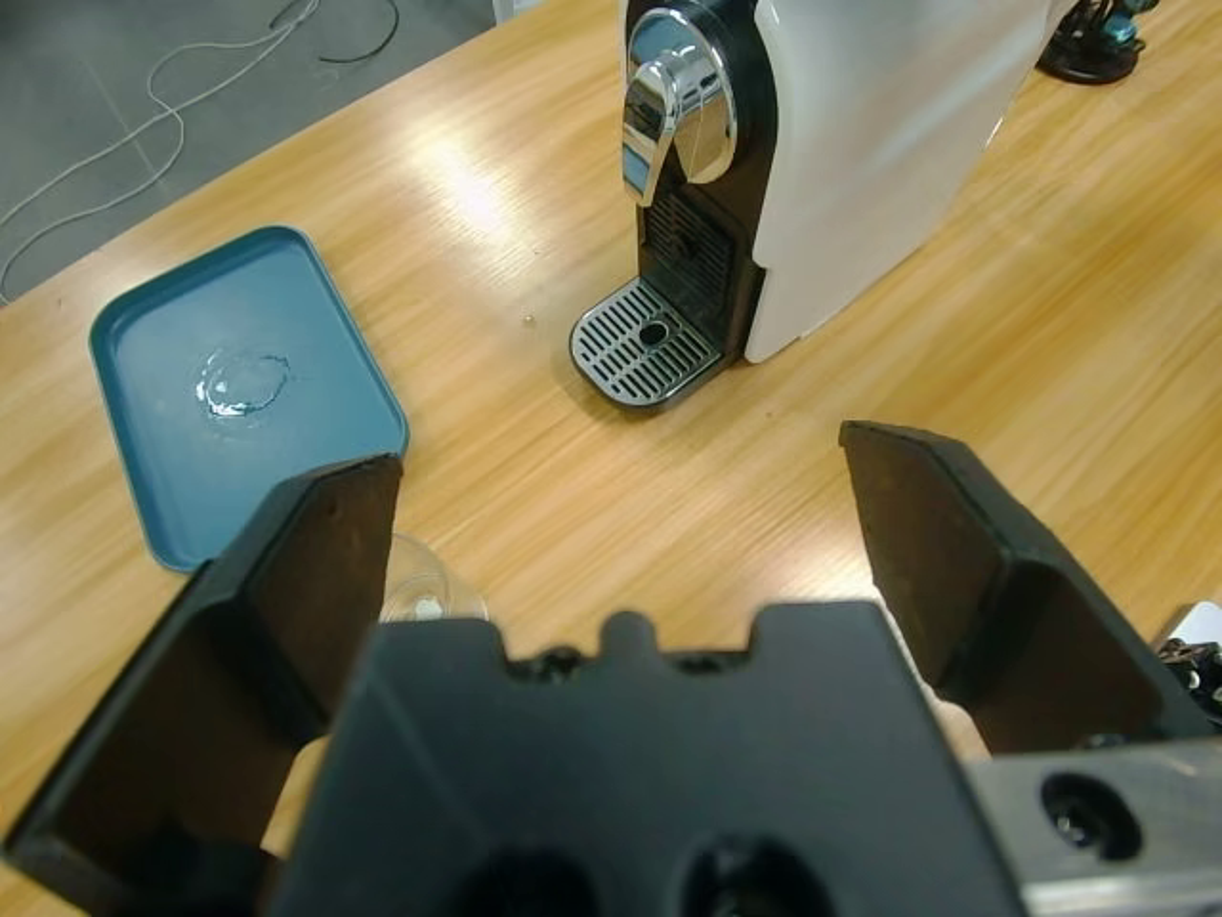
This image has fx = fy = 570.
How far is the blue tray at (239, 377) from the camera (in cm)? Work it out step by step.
True size ≈ 17.1 cm
Opposite edges: (121, 450), (353, 325)
Apparent size = √((353 - 121)² + (450 - 325)²) = 264 px
Depth = focal length · true size / apparent size = 570 · 17.1 / 264 = 36.9 cm
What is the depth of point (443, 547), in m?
0.35
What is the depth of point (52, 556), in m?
0.35
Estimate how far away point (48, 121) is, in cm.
163.1
